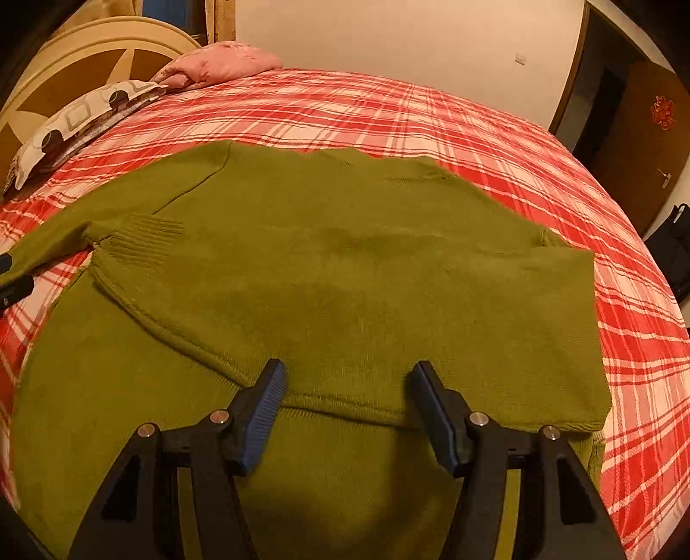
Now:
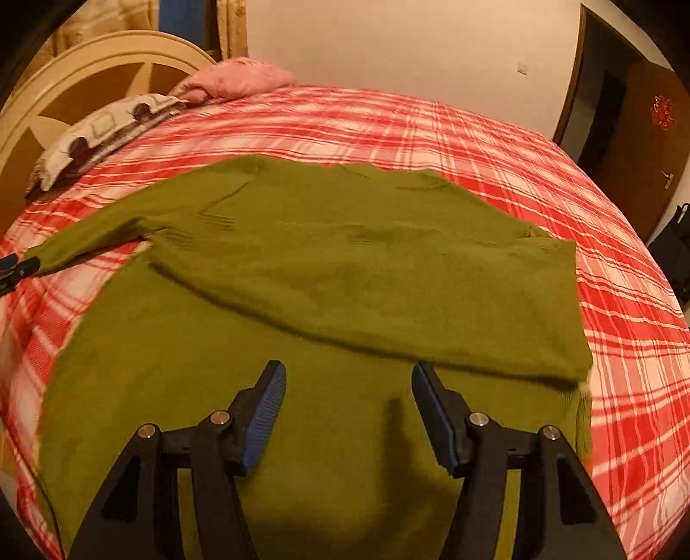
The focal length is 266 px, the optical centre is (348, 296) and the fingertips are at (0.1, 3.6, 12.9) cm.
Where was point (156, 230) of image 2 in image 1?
[102, 239]
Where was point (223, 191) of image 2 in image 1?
[184, 185]
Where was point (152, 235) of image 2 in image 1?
[97, 245]
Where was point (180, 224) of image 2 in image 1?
[127, 231]
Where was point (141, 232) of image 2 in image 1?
[89, 241]
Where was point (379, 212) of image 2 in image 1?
[363, 210]
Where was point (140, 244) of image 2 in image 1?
[89, 255]
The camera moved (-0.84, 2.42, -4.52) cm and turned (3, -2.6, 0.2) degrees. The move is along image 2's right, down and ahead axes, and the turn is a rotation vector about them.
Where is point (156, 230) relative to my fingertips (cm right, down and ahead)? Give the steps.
In image 1: (102, 239)
Lens distortion: too large to triangulate
Depth by eye: about 20.1 cm
Right of the camera: about -18.5 cm
Down from the camera: about -6.3 cm
From the fingertips = (right, down, depth) - fingertips = (-18.5, -6.3, 20.1) - (0.1, 3.6, 12.9) = (-18.6, -9.9, 7.2) cm
Between the fingers? no
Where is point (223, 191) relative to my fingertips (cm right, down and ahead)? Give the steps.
In image 1: (184, 185)
Lens distortion: too large to triangulate
Depth by eye: about 26.2 cm
Right of the camera: about -14.2 cm
Down from the camera: about -12.0 cm
From the fingertips = (right, down, depth) - fingertips = (-14.2, -12.0, 26.2) - (0.1, 3.6, 12.9) = (-14.3, -15.6, 13.3) cm
Between the fingers? no
